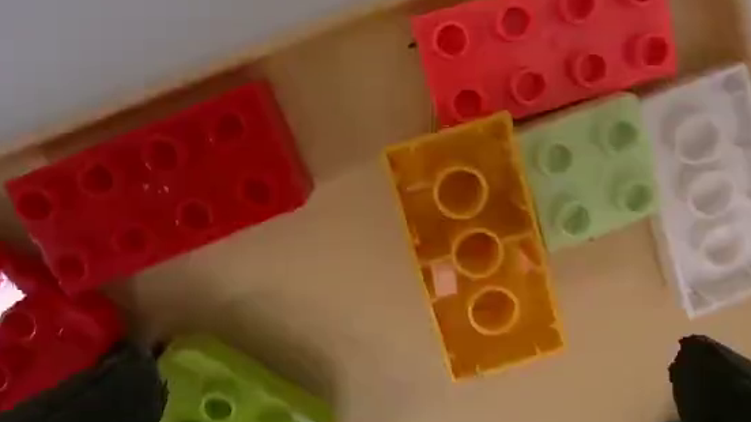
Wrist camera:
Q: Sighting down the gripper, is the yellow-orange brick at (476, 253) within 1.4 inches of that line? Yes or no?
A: Yes.
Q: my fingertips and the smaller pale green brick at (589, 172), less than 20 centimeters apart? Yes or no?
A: Yes.
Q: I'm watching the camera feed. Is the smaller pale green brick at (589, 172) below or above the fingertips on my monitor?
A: In the photo, the smaller pale green brick at (589, 172) is above the fingertips.
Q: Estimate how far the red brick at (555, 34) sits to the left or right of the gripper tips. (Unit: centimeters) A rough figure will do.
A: The lateral shift required before the jaws line up with the red brick at (555, 34) is 3 centimeters to the right.
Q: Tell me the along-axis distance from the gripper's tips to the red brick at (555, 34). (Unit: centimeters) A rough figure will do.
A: The forward offset of the red brick at (555, 34) from the gripper's fingertips along the gripper's axis is 7 centimeters.
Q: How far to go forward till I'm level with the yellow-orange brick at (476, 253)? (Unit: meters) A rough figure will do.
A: In the pointing direction, the distance still to close between the jaws and the yellow-orange brick at (476, 253) is 0.04 meters.
